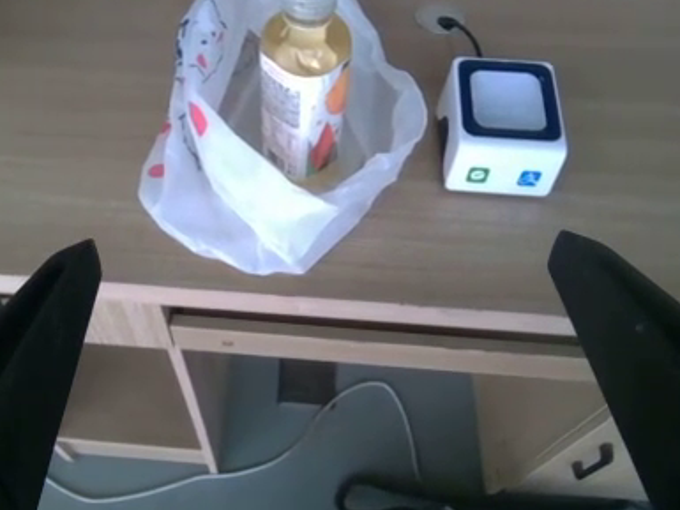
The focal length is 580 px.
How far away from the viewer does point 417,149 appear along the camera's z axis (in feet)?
1.882

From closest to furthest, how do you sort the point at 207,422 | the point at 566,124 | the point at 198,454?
the point at 566,124, the point at 207,422, the point at 198,454

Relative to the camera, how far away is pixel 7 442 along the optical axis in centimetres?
7.9

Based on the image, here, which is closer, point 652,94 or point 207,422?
point 652,94

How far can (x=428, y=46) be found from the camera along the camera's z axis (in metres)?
0.675

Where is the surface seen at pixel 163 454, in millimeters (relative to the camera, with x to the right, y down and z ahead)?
(-310, 352, 972)

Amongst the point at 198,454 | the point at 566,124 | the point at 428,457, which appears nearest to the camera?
the point at 566,124

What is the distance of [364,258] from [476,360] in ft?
0.614

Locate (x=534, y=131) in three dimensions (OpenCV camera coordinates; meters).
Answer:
(0.163, -0.104, 0.519)

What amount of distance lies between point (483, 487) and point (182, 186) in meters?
0.872

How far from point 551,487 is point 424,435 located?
0.774 ft

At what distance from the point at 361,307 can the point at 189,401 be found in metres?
0.380

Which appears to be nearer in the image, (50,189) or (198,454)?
(50,189)

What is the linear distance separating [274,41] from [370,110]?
14.8 cm

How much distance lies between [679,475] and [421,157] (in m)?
0.492

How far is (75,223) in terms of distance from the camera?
47.8 centimetres

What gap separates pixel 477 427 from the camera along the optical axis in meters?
1.136

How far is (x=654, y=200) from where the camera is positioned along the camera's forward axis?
1.866ft

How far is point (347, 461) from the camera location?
3.500 feet

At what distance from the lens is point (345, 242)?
0.496 m

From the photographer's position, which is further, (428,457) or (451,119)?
(428,457)

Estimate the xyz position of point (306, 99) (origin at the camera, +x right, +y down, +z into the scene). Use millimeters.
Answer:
(-27, -118, 446)

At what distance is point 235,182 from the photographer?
1.386 ft
